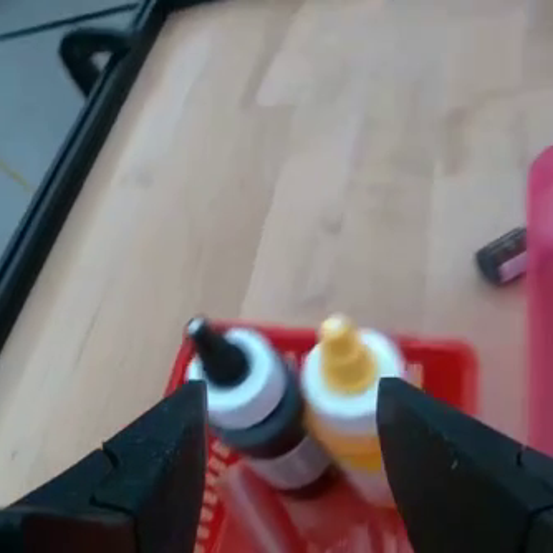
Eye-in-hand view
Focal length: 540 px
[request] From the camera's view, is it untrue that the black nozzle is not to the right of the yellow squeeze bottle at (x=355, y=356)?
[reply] No.
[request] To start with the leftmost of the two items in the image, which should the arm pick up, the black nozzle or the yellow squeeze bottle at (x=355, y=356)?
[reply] The black nozzle.
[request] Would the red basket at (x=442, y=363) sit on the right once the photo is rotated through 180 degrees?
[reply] No.
